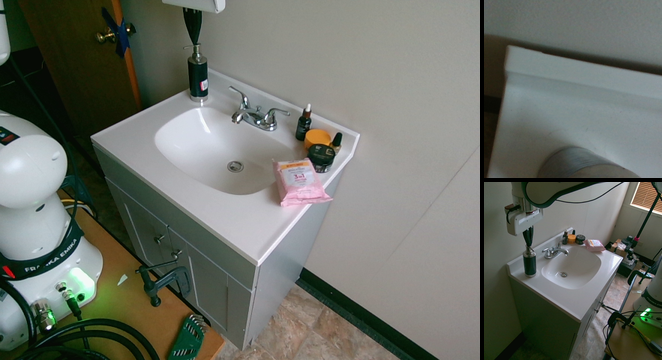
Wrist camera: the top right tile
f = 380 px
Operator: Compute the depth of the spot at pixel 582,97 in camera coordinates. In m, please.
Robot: roughly 0.294 meters
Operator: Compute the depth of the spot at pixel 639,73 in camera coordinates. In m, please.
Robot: roughly 0.246 meters
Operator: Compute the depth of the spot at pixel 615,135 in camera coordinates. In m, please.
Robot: roughly 0.307 meters
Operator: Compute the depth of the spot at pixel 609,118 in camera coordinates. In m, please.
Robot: roughly 0.304 meters
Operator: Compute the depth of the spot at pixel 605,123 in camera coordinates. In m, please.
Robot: roughly 0.305 meters
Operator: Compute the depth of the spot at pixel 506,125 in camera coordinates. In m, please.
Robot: roughly 0.294 meters
